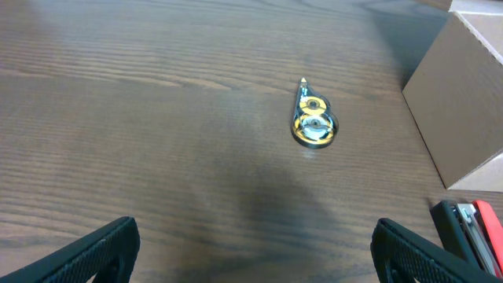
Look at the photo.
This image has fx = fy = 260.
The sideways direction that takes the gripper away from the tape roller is left.
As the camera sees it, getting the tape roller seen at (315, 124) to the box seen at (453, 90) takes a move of 11.6 centimeters to the right, 2.8 centimeters up and 3.3 centimeters back.
